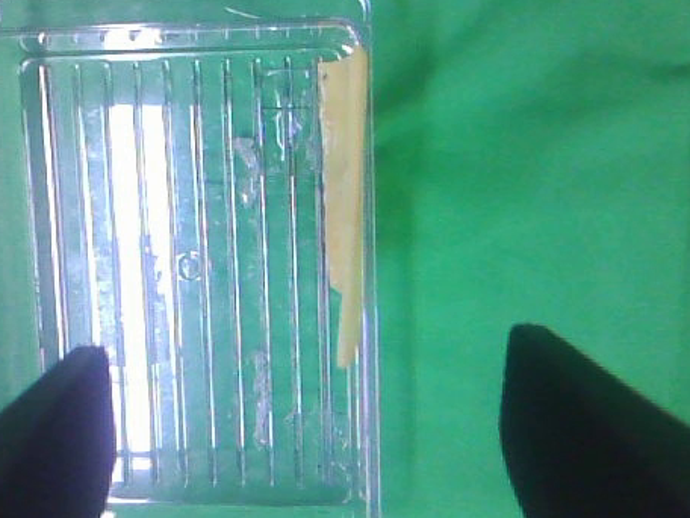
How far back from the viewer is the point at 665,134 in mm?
272

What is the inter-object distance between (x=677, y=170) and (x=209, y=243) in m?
0.169

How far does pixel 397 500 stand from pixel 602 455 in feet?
0.728

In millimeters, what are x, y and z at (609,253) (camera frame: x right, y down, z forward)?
(94, -2, 281)

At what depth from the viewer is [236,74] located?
0.265m

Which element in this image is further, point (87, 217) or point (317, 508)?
point (317, 508)

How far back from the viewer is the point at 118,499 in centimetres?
29.8

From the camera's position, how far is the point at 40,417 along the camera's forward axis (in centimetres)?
9.2

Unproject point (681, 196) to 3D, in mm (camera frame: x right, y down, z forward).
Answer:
(118, -23, 277)

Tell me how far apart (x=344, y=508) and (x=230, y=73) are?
6.67 inches

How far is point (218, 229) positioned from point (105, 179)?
4.6 cm

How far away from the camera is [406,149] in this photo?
0.271m

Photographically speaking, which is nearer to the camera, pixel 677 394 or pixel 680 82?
pixel 680 82

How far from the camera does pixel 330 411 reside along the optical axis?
0.291m

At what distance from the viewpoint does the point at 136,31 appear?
0.855 feet

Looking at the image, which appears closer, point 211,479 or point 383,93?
point 383,93

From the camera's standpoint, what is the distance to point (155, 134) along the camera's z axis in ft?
0.880

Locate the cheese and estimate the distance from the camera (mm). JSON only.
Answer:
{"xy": [342, 206], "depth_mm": 267}
